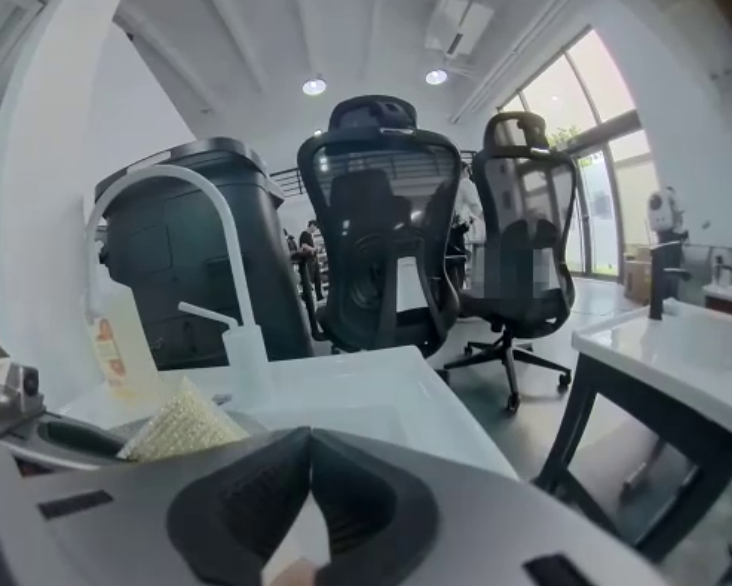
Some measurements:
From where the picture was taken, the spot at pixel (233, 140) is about 446 millimetres away.
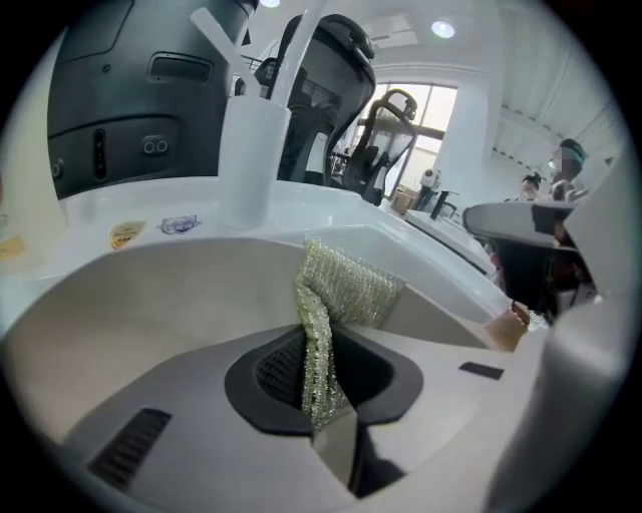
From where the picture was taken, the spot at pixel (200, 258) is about 102 millimetres away.
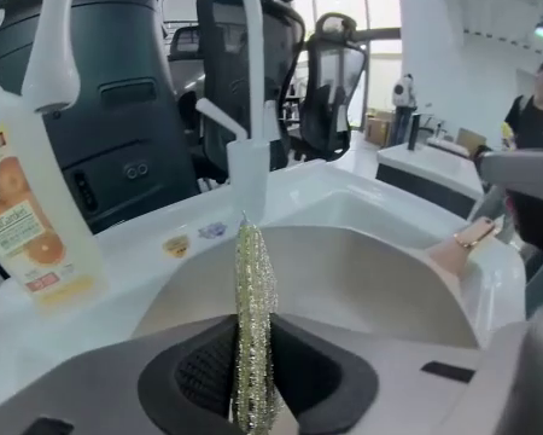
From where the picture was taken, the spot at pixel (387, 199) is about 318 millimetres away.
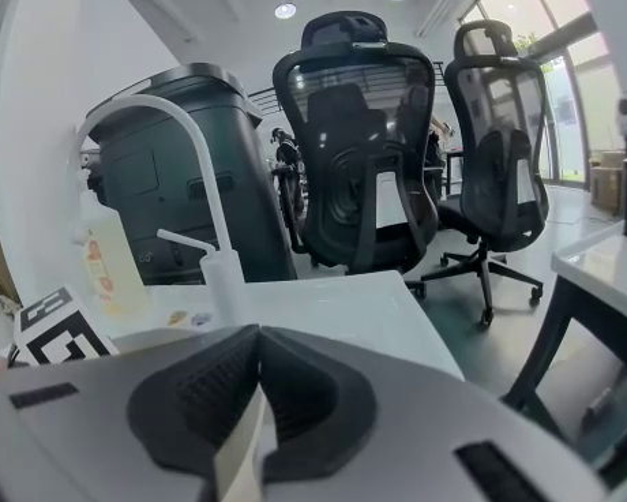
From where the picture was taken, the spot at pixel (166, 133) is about 392 millimetres away.
